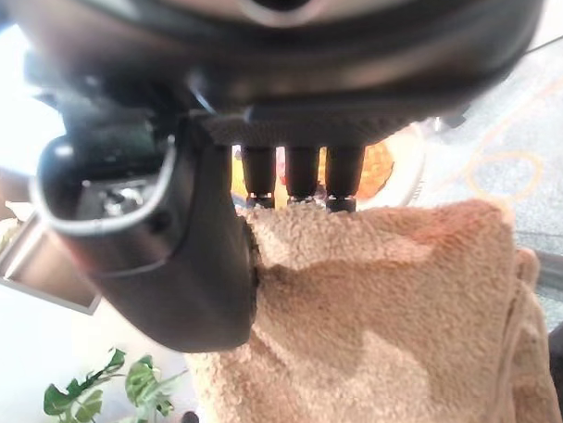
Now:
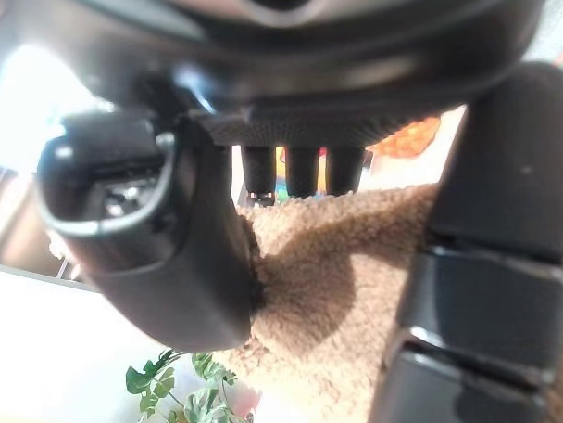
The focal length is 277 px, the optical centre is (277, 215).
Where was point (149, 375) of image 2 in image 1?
[72, 396]
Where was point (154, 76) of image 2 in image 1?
on the gripper
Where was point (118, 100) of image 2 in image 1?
moved
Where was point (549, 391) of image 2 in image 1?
out of view
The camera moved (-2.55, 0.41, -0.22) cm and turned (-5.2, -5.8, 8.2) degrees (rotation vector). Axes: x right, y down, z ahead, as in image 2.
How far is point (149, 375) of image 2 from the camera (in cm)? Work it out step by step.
Same point in image 1: (72, 396)
Lens distortion: small
Without the rotation = (72, 396) rotated by (5.2, 5.8, -8.2) degrees = (144, 375)
Disparity in x = 144 - 149 = -5 px, too small to triangulate
Estimated depth ≈ 108.8 cm
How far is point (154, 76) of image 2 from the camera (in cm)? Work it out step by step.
Same point in image 1: it moves with the camera, so can't triangulate
Estimated depth ≈ 4.8 cm
